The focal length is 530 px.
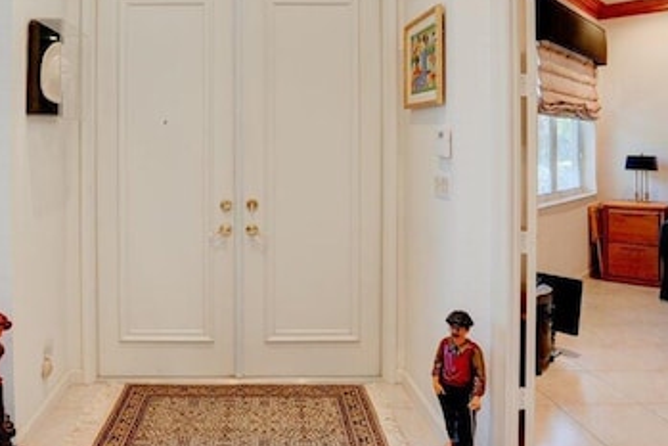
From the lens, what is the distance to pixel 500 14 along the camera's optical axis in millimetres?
2027

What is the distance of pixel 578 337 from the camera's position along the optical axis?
4.06 meters

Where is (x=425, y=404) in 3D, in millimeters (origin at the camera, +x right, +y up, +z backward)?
(385, -805, -2649)

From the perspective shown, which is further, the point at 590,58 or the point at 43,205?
the point at 590,58

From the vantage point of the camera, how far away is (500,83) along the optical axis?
2.05m

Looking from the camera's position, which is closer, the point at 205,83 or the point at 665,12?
the point at 205,83

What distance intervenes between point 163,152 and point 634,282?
480cm

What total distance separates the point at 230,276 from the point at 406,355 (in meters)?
1.00

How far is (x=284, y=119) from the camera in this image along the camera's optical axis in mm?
2755

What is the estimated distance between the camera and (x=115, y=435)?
2326 millimetres

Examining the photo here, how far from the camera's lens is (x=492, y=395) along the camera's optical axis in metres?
2.23

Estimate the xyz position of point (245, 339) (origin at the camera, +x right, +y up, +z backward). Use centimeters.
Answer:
(-50, -61, -290)

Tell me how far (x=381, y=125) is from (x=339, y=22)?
0.60 meters

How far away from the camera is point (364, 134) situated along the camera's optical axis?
2829 mm

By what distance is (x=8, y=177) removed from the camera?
1925 millimetres

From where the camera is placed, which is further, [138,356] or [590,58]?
[590,58]

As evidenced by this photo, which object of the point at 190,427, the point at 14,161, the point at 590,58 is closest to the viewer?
the point at 14,161

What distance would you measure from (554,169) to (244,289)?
149 inches

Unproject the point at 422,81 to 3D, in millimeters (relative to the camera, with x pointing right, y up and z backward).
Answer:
(388, 663, -2452)

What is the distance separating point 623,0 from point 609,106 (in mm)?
1102

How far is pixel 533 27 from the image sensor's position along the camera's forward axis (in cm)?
214

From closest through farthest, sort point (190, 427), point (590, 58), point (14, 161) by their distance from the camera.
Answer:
point (14, 161), point (190, 427), point (590, 58)

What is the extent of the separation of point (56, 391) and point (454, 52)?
241 centimetres
